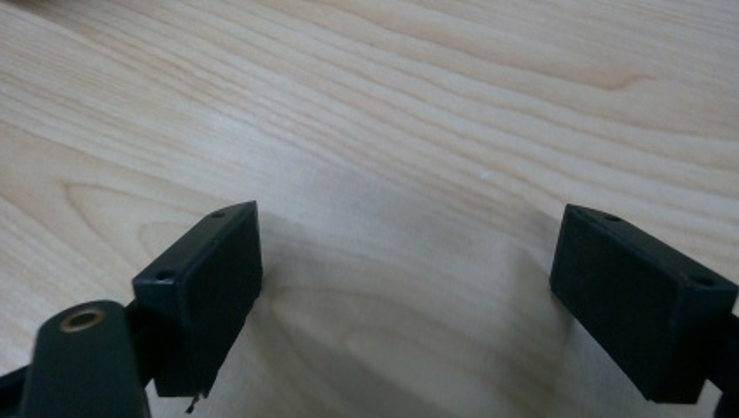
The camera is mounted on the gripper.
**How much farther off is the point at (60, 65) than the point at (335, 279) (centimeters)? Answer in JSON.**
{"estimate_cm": 3.9}

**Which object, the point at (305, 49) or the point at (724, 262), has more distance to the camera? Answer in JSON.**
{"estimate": "point at (305, 49)"}

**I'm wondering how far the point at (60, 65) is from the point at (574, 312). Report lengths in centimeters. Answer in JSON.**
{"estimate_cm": 19.3}

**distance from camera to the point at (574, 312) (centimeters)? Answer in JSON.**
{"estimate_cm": 9.3}

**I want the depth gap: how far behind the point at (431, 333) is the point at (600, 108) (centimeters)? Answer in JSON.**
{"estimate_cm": 3.3}

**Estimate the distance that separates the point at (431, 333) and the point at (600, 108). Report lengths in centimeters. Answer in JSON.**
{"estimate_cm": 9.8}

